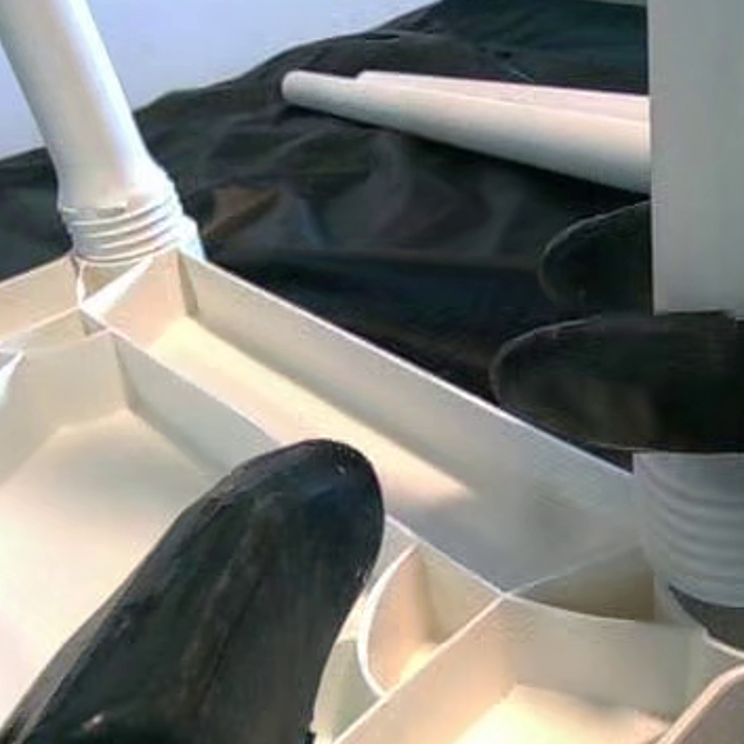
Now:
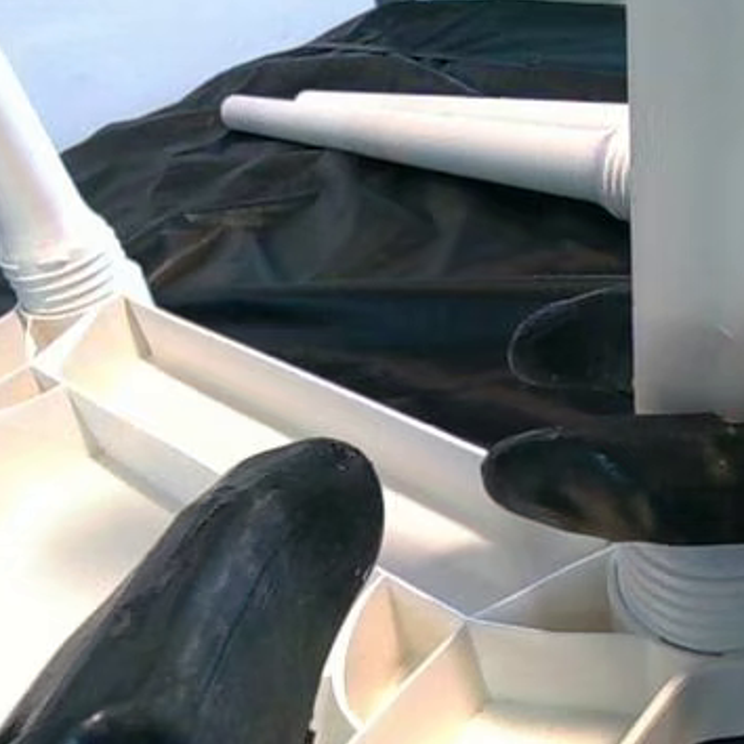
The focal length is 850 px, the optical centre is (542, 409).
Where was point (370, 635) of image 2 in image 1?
[400, 602]
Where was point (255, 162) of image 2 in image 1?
[312, 136]
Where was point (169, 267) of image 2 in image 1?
[220, 225]
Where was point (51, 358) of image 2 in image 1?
[100, 303]
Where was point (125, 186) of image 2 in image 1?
[182, 149]
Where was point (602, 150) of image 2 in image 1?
hidden
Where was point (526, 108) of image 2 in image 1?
[590, 100]
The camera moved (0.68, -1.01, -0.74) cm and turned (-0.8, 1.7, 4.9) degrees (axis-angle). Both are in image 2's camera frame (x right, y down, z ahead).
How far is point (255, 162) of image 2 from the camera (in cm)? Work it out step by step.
In image 1: (312, 136)
Lens distortion: small
With the camera's turn undone = (312, 136) rotated by (0.8, -1.7, -4.9) degrees = (260, 142)
Parallax in y = 142 − 162 = -20 px
Pixels from centre = 142 − 409 = -267 px
Depth = (focal length × move down − pixels from centre × move ahead) ÷ parallax = (850 × (-1.01) − (-267) × (-0.74)) ÷ (-20) = (-858.5 − 197.58) ÷ (-20) = -1056.08 ÷ (-20) = 52.8 cm
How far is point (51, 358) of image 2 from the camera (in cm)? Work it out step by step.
In image 1: (100, 303)
Lens distortion: small
With the camera's turn undone = (100, 303) rotated by (0.8, -1.7, -4.9) degrees = (59, 329)
Parallax in y = 329 − 358 = -29 px
Pixels from centre = 329 − 409 = -80 px
Depth = (focal length × move down − pixels from centre × move ahead) ÷ parallax = (850 × (-1.01) − (-80) × (-0.74)) ÷ (-29) = (-858.5 − 59.2) ÷ (-29) = -917.7 ÷ (-29) = 31.6 cm
